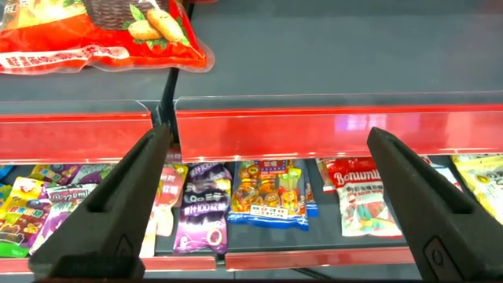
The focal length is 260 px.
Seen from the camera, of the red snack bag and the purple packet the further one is the purple packet.
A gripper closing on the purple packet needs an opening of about 3.5 inches.
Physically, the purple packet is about 5.2 inches in length.
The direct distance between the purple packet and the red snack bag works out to 14.8 inches.
